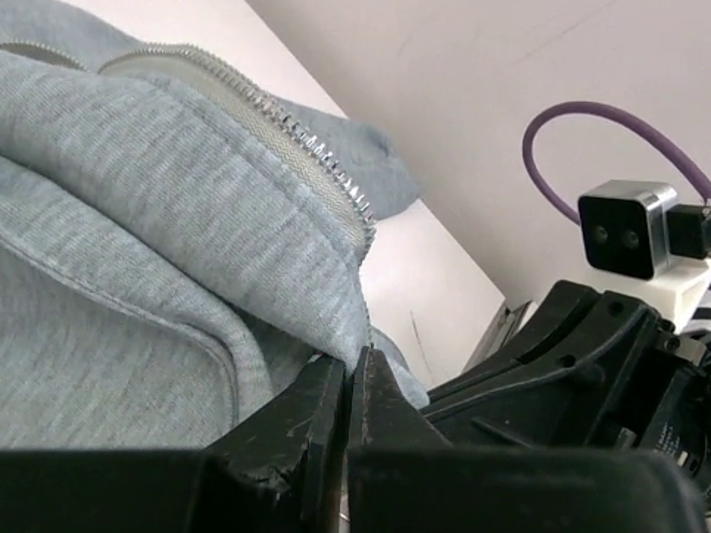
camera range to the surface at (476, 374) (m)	0.228
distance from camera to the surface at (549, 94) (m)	0.717
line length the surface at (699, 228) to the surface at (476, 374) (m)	0.121
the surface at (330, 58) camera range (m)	0.840
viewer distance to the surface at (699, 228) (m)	0.249
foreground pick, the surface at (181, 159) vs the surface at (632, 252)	surface at (181, 159)
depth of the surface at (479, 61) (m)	0.745
